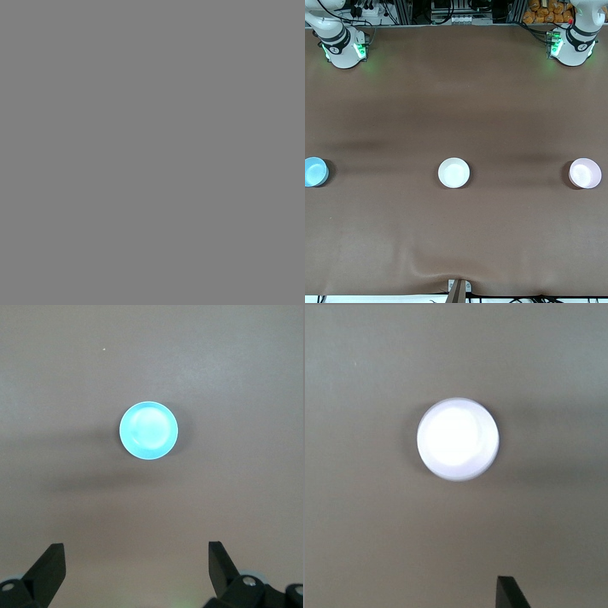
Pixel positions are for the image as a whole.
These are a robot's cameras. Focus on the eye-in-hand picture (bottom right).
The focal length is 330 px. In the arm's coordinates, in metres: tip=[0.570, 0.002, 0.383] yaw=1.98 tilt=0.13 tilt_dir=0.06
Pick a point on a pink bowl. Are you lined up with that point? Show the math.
Pink bowl: at (457, 439)
Going straight down, the gripper lands at: (423, 461)
Gap right in the image ≈ 0.053 m
Gap up in the image ≈ 0.034 m
Image right, in the arm's axes = (cos(yaw), sin(yaw)) = (cos(1.98), sin(1.98)) = (-0.398, 0.917)
Image up, in the arm's axes = (-sin(yaw), cos(yaw)) = (-0.917, -0.398)
Move = gap right * image right + gap up * image up = 0.053 * (-0.398, 0.917) + 0.034 * (-0.917, -0.398) = (-0.052, 0.035) m
New position = tip + move = (0.570, 0.002) + (-0.052, 0.035) = (0.518, 0.037) m
Length of the move = sqrt((-0.052)^2 + 0.035^2) = 0.063 m
Lined up (within 0.02 m)? 0.063 >= 0.02, so no
